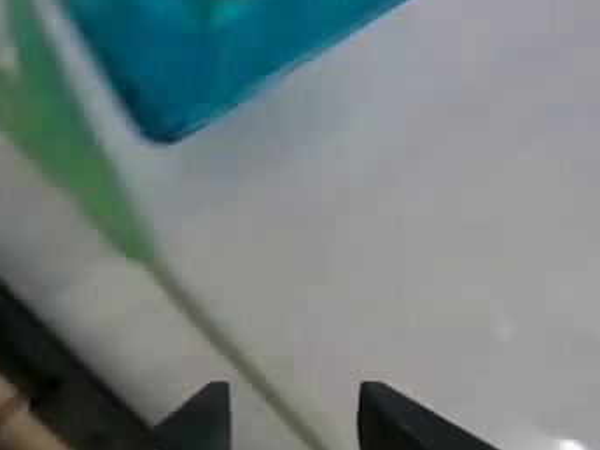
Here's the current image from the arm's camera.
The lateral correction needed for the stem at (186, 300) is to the left.
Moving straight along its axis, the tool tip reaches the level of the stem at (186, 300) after 10.8 cm.
